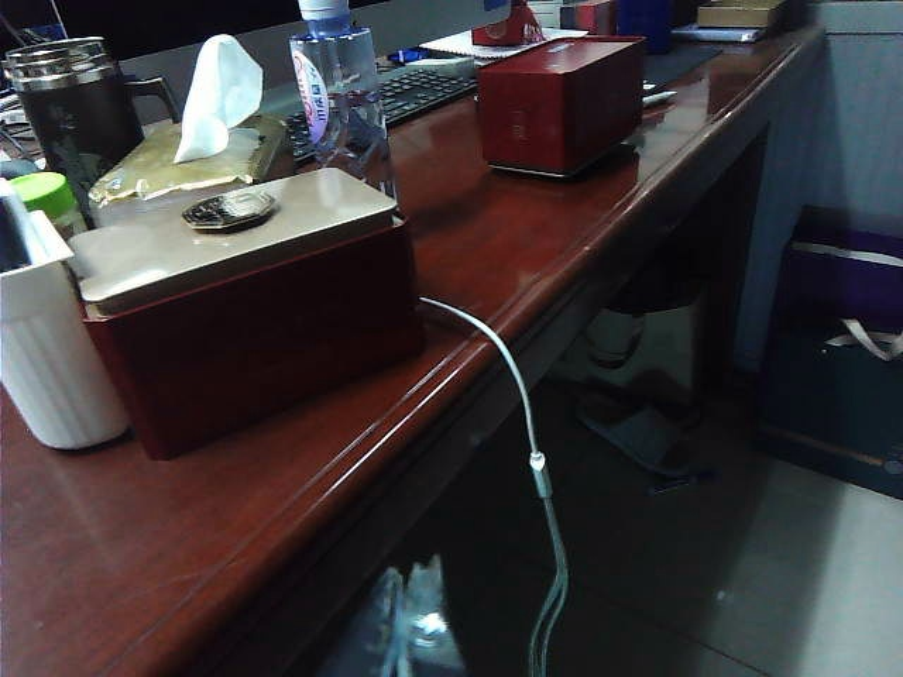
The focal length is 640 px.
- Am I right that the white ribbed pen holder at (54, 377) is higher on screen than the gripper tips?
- Yes.
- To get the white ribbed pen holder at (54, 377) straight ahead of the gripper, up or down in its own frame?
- For pointing at the white ribbed pen holder at (54, 377), the required vertical shift in gripper coordinates is down.
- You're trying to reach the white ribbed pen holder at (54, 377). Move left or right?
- For the white ribbed pen holder at (54, 377), it's left.
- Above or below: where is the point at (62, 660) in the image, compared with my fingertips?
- The point at (62, 660) appears below the fingertips in the image.
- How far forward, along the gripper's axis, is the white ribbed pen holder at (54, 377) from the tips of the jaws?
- I'd say 7.1 inches.
